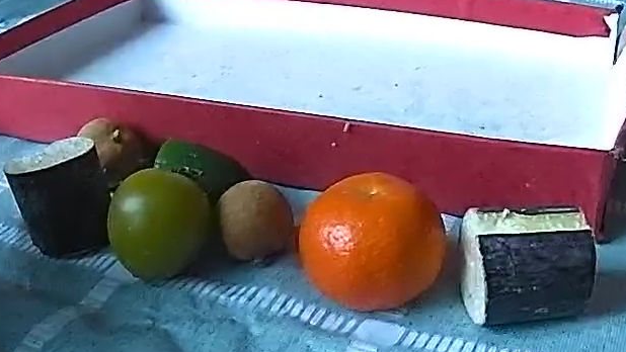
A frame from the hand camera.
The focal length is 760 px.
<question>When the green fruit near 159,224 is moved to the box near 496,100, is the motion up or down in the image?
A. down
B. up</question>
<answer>B</answer>
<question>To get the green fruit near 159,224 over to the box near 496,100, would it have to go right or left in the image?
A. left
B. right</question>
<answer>B</answer>
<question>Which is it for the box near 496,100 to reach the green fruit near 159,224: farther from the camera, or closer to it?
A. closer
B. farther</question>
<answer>A</answer>
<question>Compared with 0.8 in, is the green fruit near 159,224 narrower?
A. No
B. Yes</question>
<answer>A</answer>
